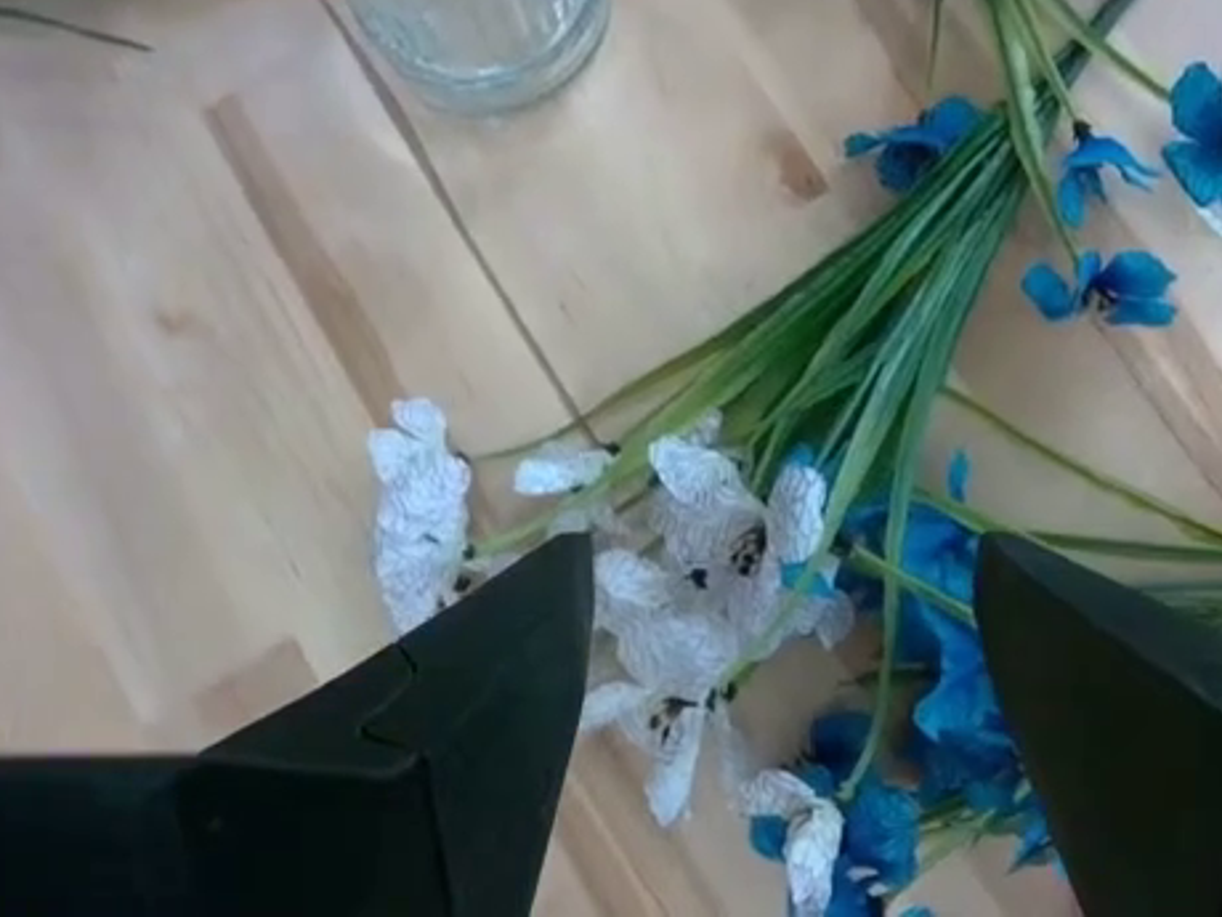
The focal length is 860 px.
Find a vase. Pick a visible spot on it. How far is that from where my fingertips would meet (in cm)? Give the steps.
Where the fingertips would meet: pixel (802, 577), depth ~ 10.9 cm
Vase: pixel (482, 27), depth ~ 20.7 cm
Forward = object depth - fingertip depth = 20.7 - 10.9 = 9.8 cm
Right of the fingertips ~ -6.8 cm
Down from the fingertips ~ -11.6 cm
Distance = sqrt(forward**2 + right**2 + down**2) = sqrt(9.8**2 + (-6.8)**2 + (-11.6)**2) = 16.6 cm
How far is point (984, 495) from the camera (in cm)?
20.9
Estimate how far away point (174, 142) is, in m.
0.231
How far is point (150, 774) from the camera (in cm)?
3.4
